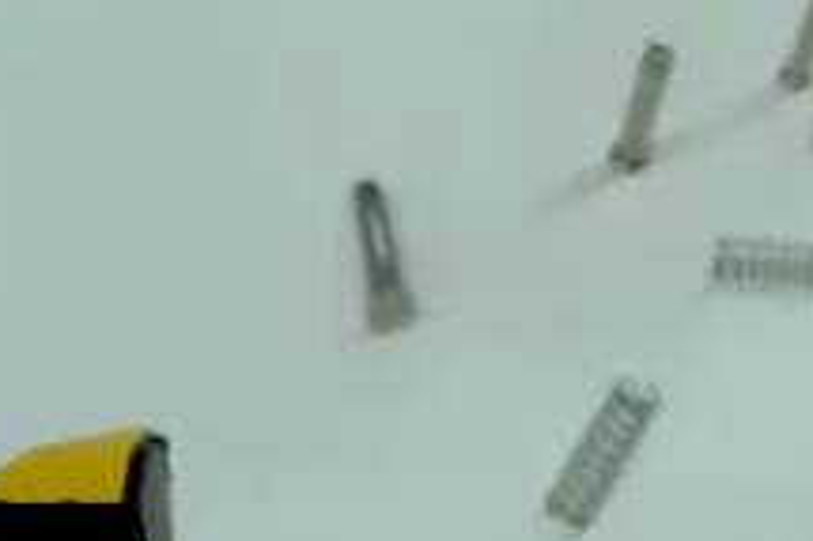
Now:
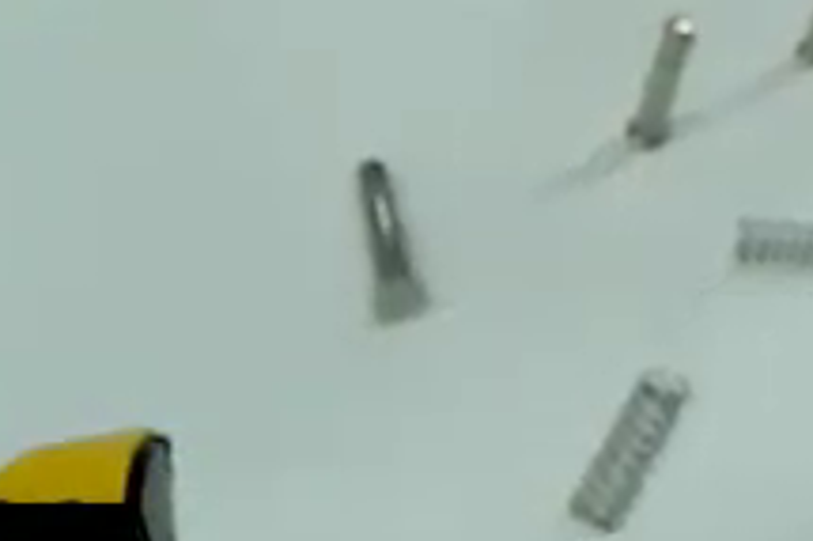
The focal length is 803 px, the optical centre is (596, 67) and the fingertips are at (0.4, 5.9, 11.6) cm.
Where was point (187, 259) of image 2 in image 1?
[188, 272]
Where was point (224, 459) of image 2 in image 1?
[218, 464]
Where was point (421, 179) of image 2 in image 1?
[413, 198]
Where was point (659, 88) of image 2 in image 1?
[641, 112]
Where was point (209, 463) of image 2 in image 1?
[206, 463]
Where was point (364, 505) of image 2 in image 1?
[353, 503]
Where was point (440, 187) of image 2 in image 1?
[432, 205]
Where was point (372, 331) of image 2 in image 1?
[364, 340]
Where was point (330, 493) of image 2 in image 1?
[321, 492]
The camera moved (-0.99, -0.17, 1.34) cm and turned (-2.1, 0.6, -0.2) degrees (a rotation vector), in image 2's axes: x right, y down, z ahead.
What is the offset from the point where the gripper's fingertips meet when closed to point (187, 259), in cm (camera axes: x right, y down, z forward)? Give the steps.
Match in image 1: (188, 272)
Lens distortion: too large to triangulate
Estimated depth: about 23.5 cm
Right of the camera: about -13.5 cm
Down from the camera: about 6.3 cm
From the fingertips = (right, down, depth) - fingertips = (-13.5, 6.3, 23.5) - (0.4, 5.9, 11.6) = (-13.9, 0.4, 11.9) cm
Between the fingers? no
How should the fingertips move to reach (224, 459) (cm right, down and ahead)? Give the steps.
Match in image 1: (218, 464)
Lens distortion: too large to triangulate
Estimated depth: about 18.9 cm
Right of the camera: about -10.4 cm
Down from the camera: about 11.0 cm
From the fingertips = (right, down, depth) - fingertips = (-10.4, 11.0, 18.9) - (0.4, 5.9, 11.6) = (-10.8, 5.1, 7.3) cm
Between the fingers? no
